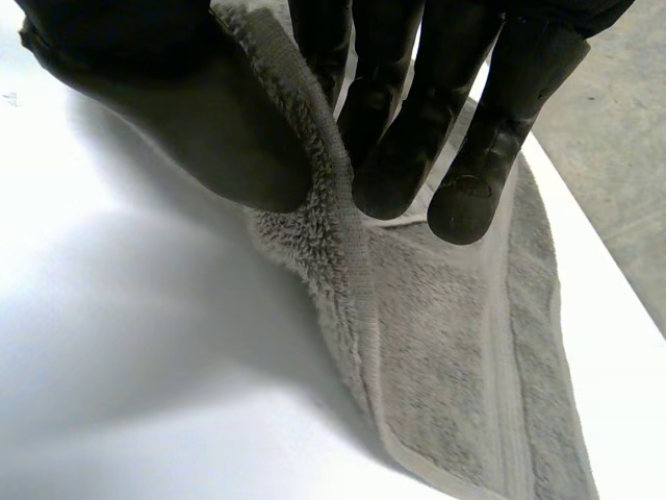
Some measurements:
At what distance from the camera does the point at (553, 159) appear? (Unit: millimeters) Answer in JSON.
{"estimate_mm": 703}
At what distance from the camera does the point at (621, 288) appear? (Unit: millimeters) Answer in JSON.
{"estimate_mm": 569}
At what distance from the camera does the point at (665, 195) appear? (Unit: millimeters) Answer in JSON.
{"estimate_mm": 583}
